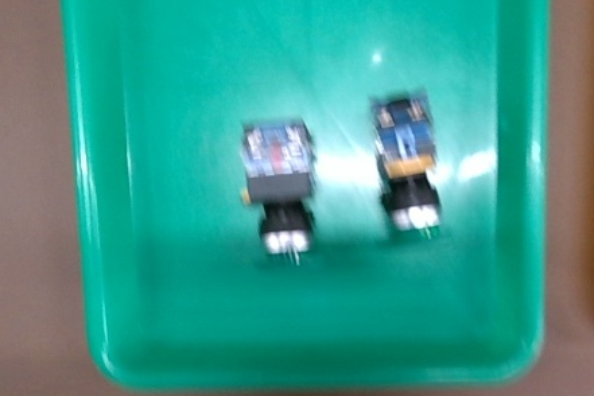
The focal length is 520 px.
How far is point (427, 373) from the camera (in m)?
0.289
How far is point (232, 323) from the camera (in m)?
0.310
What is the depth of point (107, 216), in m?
0.287
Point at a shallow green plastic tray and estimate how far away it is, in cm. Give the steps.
Position in the image: (198, 38)
Edges: (76, 165), (544, 165)
Apparent span = 544 - 76 = 468 px
Actual span: about 24.8 cm
Depth = focal length * actual span / apparent span = 520 * 24.8 / 468 = 27.6 cm
